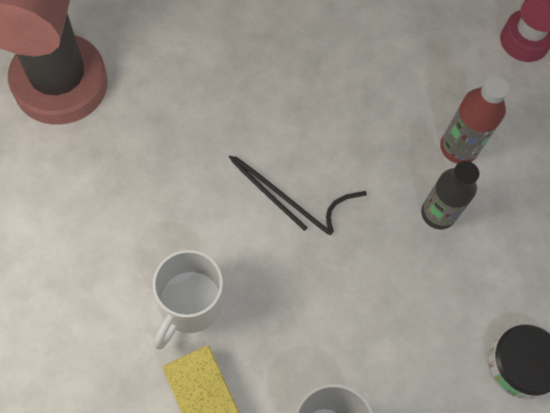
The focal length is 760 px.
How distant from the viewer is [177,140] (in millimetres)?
1028

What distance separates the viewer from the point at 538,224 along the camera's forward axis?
39.85 inches

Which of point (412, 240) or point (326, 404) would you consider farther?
point (412, 240)

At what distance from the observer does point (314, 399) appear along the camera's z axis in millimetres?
853

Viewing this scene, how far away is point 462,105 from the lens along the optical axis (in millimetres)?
948

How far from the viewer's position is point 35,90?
1005mm

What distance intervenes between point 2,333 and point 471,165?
0.59m

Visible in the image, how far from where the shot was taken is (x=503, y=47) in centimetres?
111.0

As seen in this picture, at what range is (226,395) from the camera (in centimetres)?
87.3

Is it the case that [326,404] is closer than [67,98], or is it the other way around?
[326,404]

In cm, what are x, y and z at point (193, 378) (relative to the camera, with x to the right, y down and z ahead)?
(-9.4, 19.9, 87.8)

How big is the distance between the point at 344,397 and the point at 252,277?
0.20 m

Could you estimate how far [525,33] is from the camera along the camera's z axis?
42.32 inches

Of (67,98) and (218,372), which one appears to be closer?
(218,372)

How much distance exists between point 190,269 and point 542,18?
0.57 metres

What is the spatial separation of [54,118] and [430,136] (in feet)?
1.67

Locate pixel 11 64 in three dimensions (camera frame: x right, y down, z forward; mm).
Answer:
(-354, -190, 1020)
